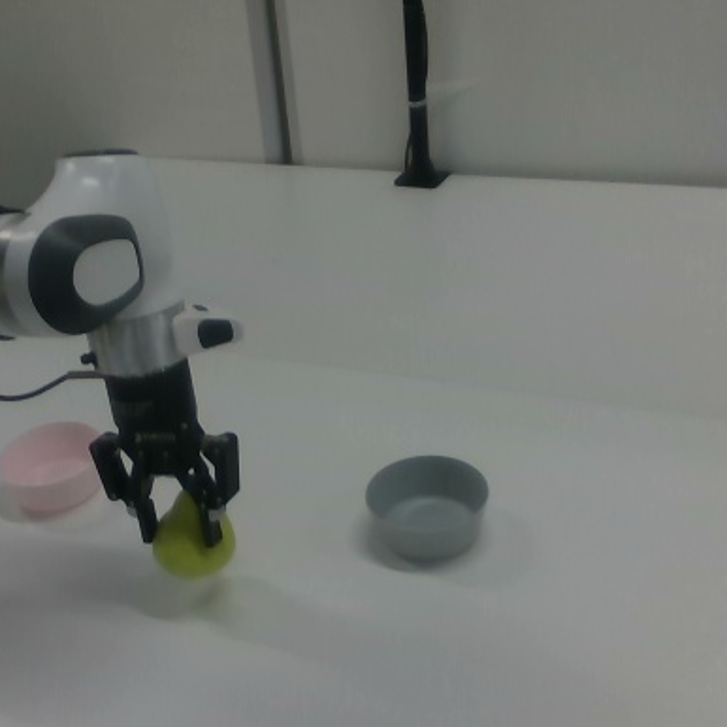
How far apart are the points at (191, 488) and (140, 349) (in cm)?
13.8
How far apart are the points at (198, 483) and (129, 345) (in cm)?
14.3
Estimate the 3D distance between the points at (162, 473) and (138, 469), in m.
0.02
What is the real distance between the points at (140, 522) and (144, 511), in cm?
1.1
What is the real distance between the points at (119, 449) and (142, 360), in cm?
12.0
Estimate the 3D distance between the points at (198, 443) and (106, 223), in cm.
21.5
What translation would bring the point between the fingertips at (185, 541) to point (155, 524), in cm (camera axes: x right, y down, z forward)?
-2.9, -1.4, 1.4
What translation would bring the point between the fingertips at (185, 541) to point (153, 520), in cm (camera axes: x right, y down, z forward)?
-3.0, -1.8, 1.1
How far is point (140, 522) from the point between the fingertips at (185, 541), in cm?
4.5
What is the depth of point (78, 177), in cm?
89.1
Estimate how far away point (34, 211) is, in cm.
87.3
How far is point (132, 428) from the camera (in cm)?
97.6
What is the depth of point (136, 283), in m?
0.90
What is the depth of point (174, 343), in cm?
95.6
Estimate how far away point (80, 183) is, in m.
0.89
